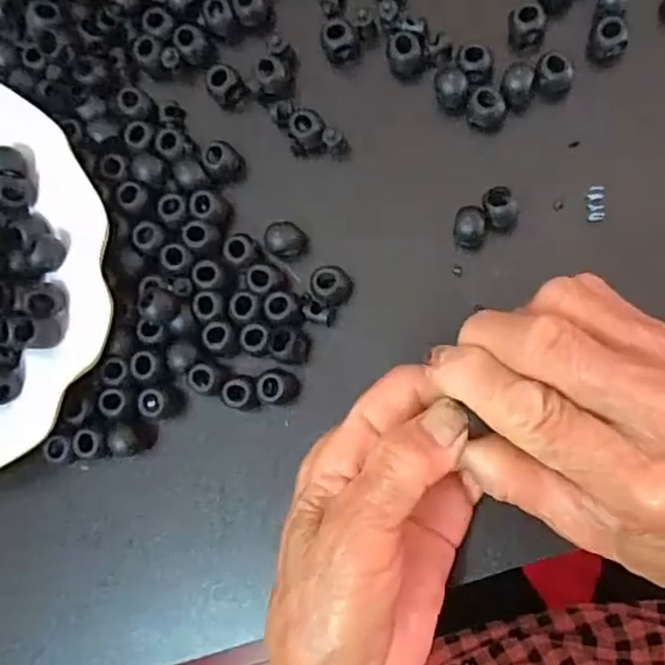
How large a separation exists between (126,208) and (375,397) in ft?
0.466

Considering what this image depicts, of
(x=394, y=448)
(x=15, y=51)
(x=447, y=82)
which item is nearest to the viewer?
(x=394, y=448)

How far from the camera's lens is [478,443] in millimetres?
209

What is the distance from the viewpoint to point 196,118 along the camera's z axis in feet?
1.039

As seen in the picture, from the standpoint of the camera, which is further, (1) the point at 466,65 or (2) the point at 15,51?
(2) the point at 15,51

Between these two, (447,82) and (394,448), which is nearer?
(394,448)

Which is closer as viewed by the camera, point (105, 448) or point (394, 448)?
point (394, 448)

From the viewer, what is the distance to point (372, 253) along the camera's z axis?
0.957ft

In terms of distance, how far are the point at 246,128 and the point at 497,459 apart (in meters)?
0.191

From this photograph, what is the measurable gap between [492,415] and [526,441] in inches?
0.50

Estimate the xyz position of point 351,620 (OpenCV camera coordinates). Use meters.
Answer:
(0.007, 0.088, 0.201)

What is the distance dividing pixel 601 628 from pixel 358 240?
10.98 inches

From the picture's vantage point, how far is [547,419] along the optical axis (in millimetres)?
185

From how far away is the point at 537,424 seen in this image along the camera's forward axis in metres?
0.186

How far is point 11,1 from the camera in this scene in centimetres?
31.3

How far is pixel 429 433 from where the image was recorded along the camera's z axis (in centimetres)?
20.7

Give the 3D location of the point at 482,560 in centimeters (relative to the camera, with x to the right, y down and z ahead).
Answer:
(6.2, 9.3, 26.2)

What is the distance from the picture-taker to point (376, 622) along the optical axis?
0.203 m

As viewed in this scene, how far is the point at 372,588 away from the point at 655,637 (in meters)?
0.252

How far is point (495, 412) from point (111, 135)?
8.37 inches

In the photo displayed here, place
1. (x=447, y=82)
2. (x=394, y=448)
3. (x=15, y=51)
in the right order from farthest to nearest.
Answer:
(x=15, y=51) → (x=447, y=82) → (x=394, y=448)

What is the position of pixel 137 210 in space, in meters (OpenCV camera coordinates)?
(-0.080, -0.051, 0.301)

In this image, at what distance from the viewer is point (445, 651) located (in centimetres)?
39.9
